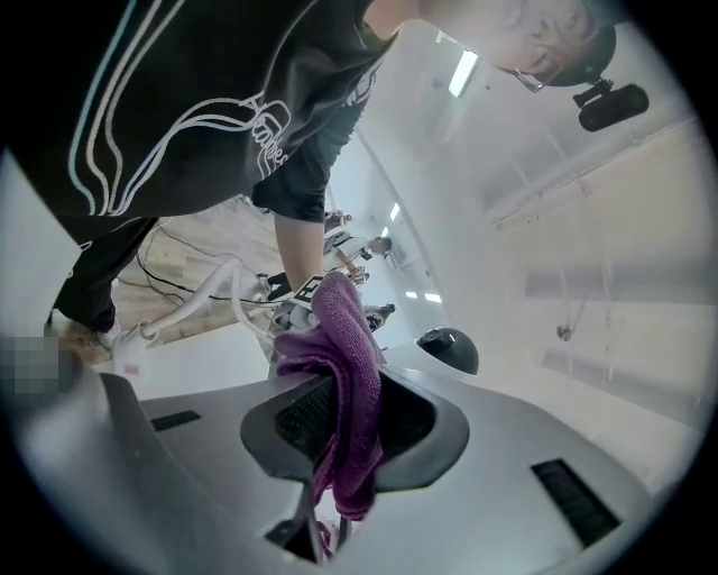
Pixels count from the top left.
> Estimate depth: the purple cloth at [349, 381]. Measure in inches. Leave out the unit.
3.1
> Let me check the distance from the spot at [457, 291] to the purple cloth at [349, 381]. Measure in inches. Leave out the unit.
107.7
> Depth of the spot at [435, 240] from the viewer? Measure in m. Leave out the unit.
2.379
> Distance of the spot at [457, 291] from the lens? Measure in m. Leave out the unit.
2.371
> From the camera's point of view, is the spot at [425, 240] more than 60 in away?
Yes.
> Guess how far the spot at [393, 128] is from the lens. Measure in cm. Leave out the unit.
244.4
